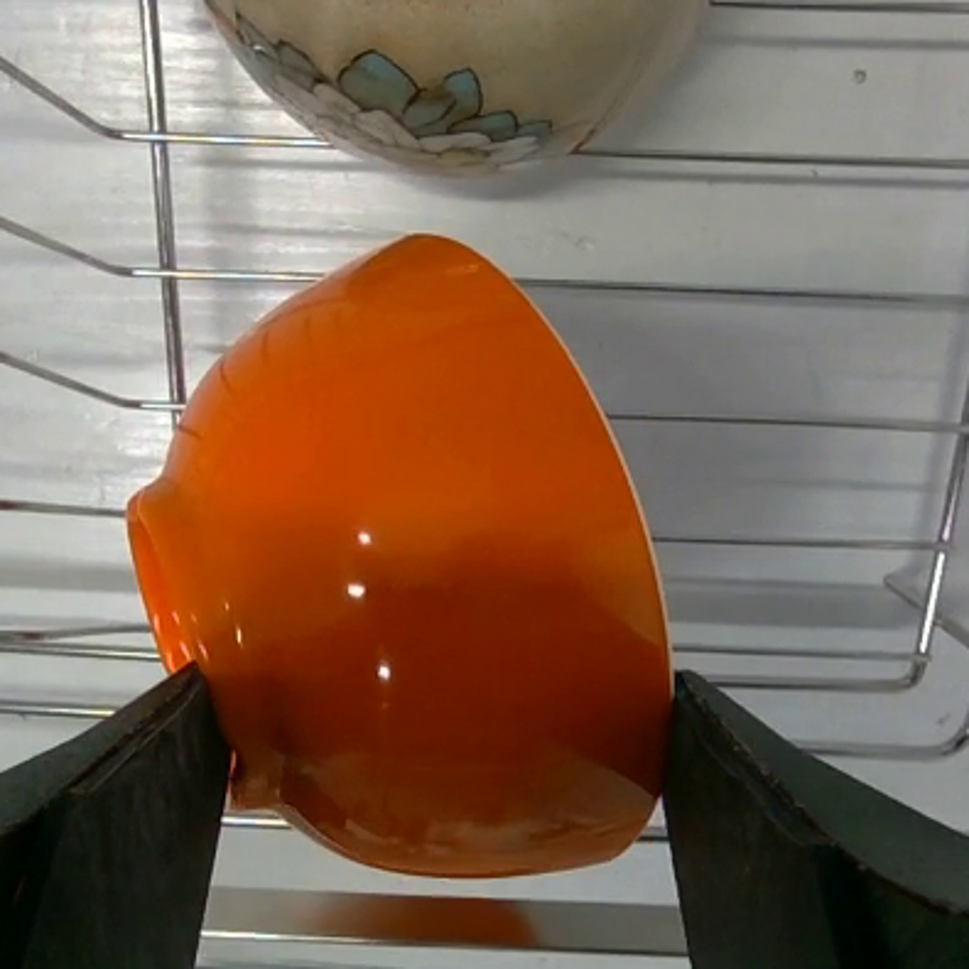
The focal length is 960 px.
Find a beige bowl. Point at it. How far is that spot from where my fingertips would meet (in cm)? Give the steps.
Where the fingertips would meet: at (448, 684), depth ≈ 14.9 cm
Beige bowl: at (459, 74), depth ≈ 16.1 cm
Forward = object depth - fingertip depth = 16.1 - 14.9 = 1.2 cm
Right of the fingertips ≈ 0.1 cm
Down from the fingertips ≈ -10.1 cm
Straight-line distance = sqrt(forward^2 + right^2 + down^2) = sqrt(1.2^2 + 0.1^2 + (-10.1)^2) = 10.2 cm
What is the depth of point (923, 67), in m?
0.225
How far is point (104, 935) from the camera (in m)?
0.095
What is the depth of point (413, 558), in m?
0.125
